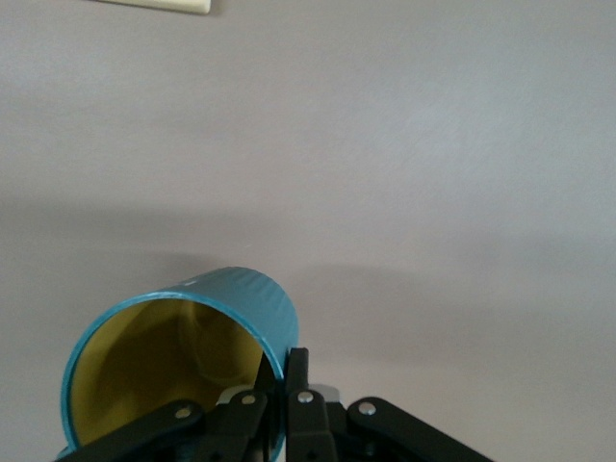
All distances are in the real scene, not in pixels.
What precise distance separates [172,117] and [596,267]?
39.9 centimetres

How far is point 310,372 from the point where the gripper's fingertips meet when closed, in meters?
0.194

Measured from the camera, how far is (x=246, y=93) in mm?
306

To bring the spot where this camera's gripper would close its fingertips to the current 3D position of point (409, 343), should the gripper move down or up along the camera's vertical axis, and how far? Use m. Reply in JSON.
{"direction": "down", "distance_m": 0.043}

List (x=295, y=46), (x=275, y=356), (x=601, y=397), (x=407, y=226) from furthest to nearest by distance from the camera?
(x=601, y=397)
(x=407, y=226)
(x=295, y=46)
(x=275, y=356)

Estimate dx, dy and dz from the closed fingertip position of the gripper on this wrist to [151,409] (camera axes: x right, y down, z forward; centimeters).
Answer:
(-6.5, 2.4, 1.1)

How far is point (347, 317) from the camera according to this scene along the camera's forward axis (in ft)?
1.112

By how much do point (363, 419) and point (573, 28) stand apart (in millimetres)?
363

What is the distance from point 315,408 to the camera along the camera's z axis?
0.111 metres

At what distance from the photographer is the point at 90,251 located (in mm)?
322

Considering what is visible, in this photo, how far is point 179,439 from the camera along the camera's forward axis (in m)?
0.103

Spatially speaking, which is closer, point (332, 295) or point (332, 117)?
point (332, 117)

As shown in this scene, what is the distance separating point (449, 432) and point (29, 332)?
0.403m

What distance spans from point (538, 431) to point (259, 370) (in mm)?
362

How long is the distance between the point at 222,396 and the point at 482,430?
28.8cm

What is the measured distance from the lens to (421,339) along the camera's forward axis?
34.4cm

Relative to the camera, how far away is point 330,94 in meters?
0.309

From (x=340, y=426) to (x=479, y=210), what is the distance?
271 millimetres

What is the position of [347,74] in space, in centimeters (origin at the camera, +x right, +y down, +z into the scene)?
(3.1, -13.1, 30.7)

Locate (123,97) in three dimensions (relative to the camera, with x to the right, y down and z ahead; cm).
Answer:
(-15.3, -11.0, 30.3)

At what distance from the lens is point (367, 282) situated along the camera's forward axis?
335mm

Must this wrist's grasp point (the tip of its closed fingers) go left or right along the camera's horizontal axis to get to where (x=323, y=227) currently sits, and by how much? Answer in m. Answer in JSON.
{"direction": "right", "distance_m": 0.023}

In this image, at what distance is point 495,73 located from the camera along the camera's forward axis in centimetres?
31.0

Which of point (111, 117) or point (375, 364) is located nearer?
point (111, 117)

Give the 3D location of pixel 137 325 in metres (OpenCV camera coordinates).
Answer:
(-0.082, 0.044, 0.176)

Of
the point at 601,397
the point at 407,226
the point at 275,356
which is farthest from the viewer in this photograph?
the point at 601,397

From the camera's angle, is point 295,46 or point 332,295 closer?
point 295,46
